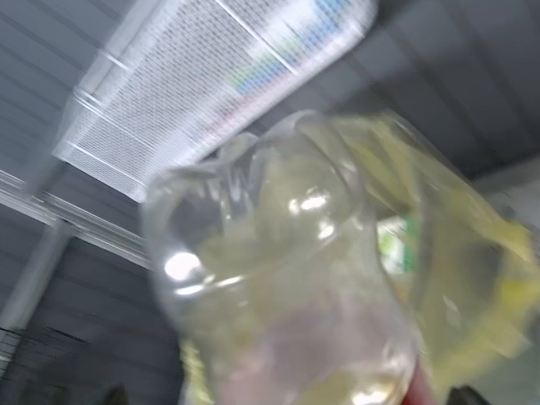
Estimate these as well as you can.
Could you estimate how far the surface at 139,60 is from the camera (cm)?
41 centimetres
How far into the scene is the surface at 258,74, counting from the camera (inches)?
14 inches
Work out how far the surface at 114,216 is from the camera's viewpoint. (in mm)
881 millimetres
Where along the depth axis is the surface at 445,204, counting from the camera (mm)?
234 millimetres
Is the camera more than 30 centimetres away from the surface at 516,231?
nope
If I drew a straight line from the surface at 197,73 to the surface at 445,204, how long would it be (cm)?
28 centimetres
